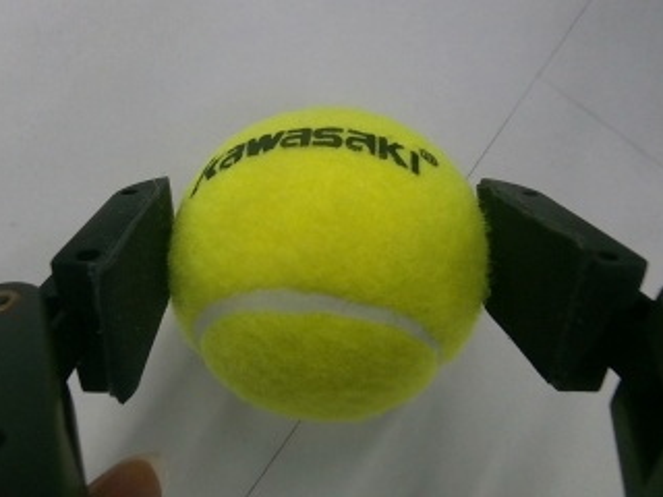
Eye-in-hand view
From the camera, how far is the surface at column 523, row 181?
0.160 m
Tell me the distance between the surface at column 272, row 429 and the surface at column 434, row 160.
0.082 m
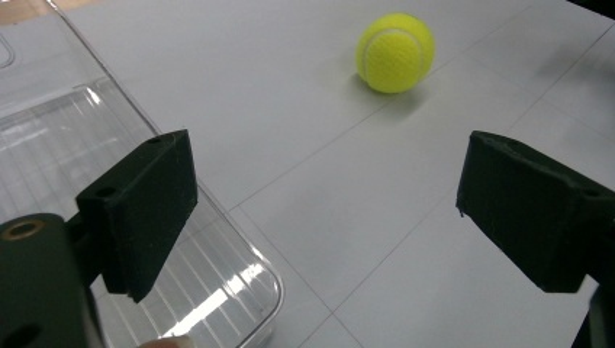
From the camera, how far is the surface at column 166, row 290?
0.176 m
Tell me the distance between the surface at column 519, row 99 and the surface at column 308, row 295.
0.292 m
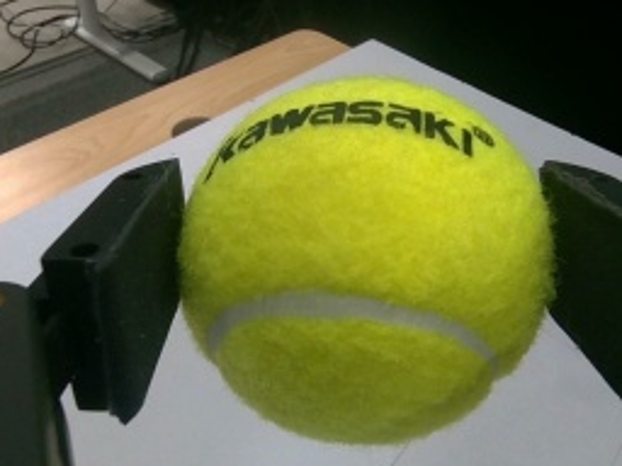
From the camera, how far is the surface at column 3, row 15?
2.061 m
Tell me the distance between the surface at column 319, row 25 and the surface at column 3, row 15.
1.298 m
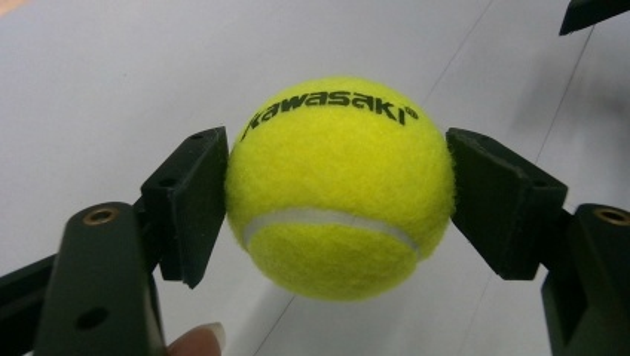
From the camera, how far is the surface at column 505, row 338?
0.183 m
Tell me the distance between the surface at column 505, row 338 and the surface at column 333, row 258.
0.161 m
